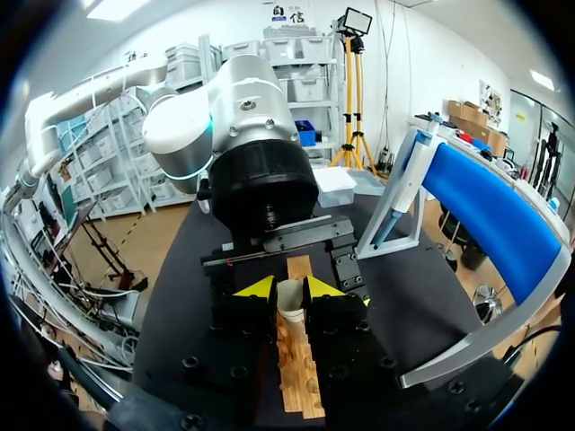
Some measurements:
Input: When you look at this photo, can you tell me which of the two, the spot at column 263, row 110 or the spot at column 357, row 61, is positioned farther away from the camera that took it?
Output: the spot at column 357, row 61
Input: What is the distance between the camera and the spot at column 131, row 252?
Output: about 1.44 m
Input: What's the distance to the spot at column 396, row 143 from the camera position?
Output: about 2.32 m
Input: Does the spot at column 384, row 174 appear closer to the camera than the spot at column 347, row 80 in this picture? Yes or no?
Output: no
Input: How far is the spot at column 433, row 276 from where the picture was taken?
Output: about 0.30 m
